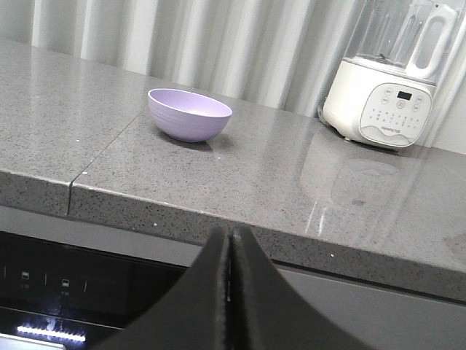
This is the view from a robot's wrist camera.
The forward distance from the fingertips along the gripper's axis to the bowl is 0.413m.
